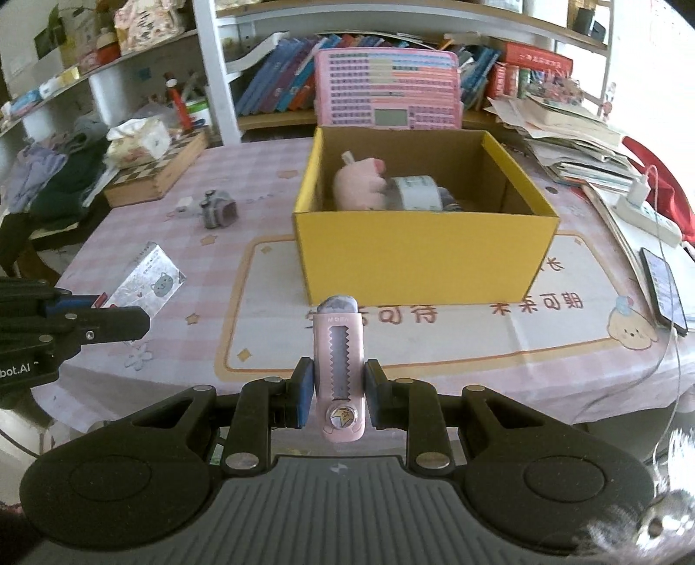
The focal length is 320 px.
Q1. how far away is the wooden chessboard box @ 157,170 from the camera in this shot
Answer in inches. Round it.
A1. It's roughly 20 in from the lens.

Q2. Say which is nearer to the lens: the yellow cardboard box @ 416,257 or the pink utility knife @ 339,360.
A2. The pink utility knife sits closer.

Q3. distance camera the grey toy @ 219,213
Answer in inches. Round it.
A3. Its depth is about 16 in.

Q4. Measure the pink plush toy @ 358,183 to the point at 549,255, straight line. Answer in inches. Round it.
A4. roughly 10 in

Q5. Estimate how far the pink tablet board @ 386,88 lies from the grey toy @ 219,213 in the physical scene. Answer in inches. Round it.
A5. Estimated: 17 in.

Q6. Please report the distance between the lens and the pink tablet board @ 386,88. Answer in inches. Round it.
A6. I'd say 22 in.

